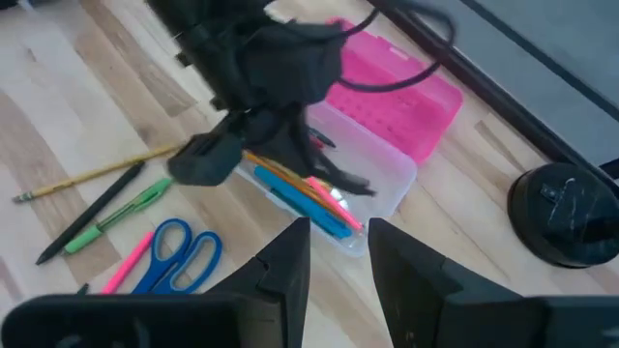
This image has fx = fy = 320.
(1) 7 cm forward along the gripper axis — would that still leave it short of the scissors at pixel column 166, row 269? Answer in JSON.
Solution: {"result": true}
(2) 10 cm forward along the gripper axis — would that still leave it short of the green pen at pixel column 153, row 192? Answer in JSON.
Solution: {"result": true}
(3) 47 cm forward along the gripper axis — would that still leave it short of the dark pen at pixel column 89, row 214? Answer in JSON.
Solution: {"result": false}
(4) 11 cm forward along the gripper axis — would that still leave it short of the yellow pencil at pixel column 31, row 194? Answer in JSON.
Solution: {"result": true}
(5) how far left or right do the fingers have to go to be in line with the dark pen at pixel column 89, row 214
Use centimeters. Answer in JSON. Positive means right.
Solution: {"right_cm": -25.2}
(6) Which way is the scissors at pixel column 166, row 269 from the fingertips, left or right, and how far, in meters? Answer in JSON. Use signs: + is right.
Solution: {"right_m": -0.160}
